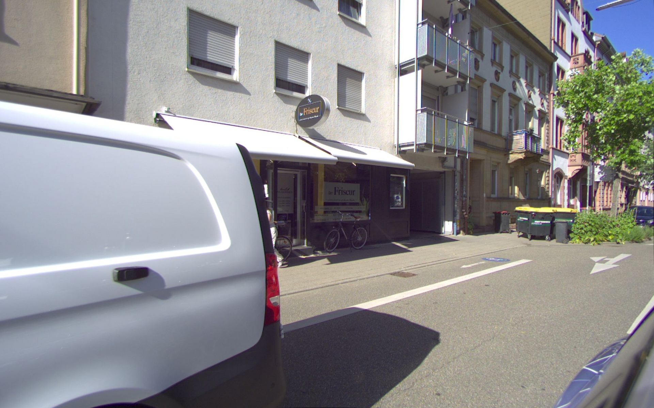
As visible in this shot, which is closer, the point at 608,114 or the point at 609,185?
the point at 608,114

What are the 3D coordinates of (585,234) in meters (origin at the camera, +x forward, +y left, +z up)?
(13.61, -10.58, -1.32)

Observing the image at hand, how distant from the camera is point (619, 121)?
14.4 meters

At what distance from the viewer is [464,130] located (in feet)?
43.1

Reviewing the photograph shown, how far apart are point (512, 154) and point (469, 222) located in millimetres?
5649

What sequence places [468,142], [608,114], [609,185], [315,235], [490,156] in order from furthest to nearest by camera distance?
[609,185], [490,156], [608,114], [468,142], [315,235]

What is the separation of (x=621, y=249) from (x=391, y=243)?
7549 mm

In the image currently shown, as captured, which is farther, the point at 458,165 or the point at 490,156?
the point at 490,156

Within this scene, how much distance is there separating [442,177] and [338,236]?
7192 mm

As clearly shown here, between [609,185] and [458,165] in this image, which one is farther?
[609,185]

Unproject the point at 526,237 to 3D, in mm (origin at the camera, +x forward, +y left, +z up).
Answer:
(14653, -8812, -1548)

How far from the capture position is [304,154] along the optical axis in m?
7.10

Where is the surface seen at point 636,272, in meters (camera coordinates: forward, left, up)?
(7.46, -6.93, -1.54)

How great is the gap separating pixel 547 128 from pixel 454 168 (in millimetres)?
12260

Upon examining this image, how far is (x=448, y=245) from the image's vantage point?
11674 millimetres

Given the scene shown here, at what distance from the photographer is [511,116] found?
1971cm

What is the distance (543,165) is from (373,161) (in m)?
18.1

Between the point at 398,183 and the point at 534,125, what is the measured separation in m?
13.8

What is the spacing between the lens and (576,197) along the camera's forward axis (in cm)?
2751

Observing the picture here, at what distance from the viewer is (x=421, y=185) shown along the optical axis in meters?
16.1

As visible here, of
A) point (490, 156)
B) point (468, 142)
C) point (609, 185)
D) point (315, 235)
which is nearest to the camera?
point (315, 235)

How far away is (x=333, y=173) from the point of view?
1301 cm

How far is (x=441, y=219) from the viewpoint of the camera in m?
15.1
